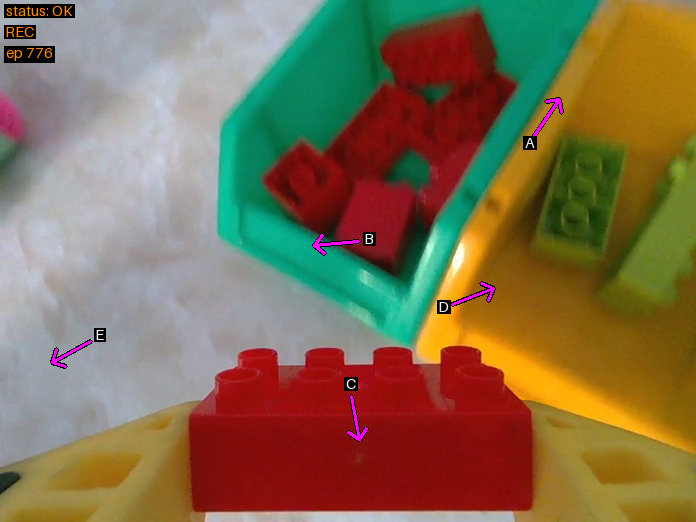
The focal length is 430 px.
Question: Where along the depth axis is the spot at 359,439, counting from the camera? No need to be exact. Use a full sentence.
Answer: The range from the camera to the spot at 359,439 is 7 centimeters.

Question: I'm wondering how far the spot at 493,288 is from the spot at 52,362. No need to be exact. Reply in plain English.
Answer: Straight-line distance, the spot at 52,362 to the spot at 493,288: 26 centimeters.

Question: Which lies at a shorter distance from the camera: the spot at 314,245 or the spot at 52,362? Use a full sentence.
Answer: Of the spot at 314,245 and the spot at 52,362, the camera is closer to the spot at 314,245.

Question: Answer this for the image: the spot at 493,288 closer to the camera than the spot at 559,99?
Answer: No.

